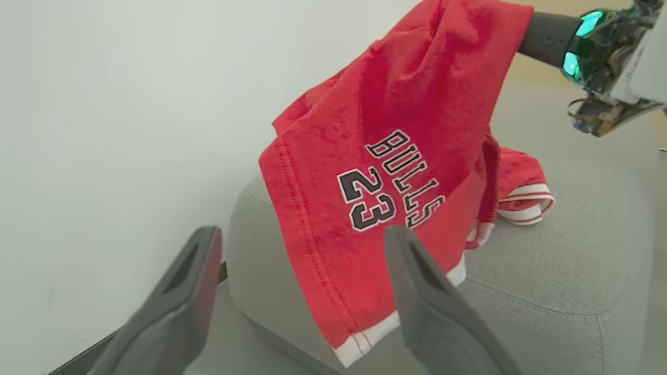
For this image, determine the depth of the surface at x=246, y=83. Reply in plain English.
The camera sees the surface at x=246, y=83 at a depth of 83.1cm.
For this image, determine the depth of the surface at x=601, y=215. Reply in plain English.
The camera sees the surface at x=601, y=215 at a depth of 52.4cm.
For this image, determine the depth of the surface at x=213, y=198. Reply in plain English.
The camera sees the surface at x=213, y=198 at a depth of 84.6cm.
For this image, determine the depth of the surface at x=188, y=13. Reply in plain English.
The camera sees the surface at x=188, y=13 at a depth of 67.6cm.
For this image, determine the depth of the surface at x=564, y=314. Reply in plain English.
The camera sees the surface at x=564, y=314 at a depth of 40.5cm.
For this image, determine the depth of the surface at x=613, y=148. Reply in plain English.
The camera sees the surface at x=613, y=148 at a depth of 73.3cm.
